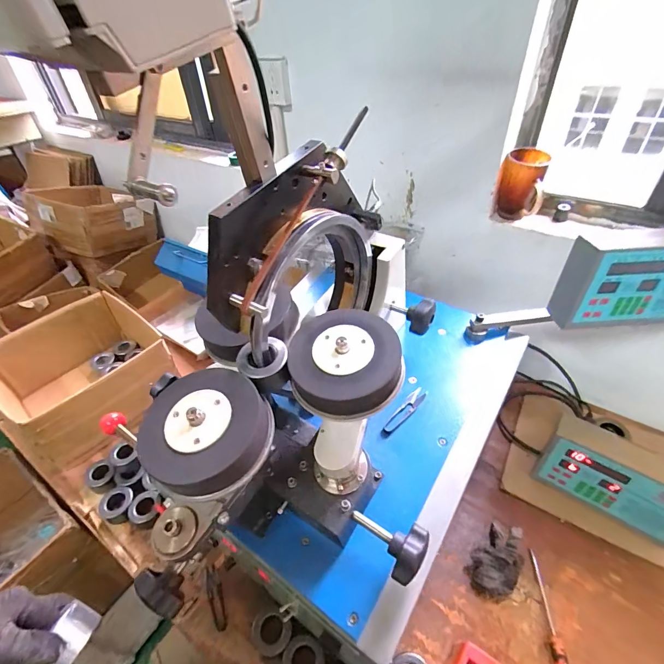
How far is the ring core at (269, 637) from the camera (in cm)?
57.1
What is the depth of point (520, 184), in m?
0.716
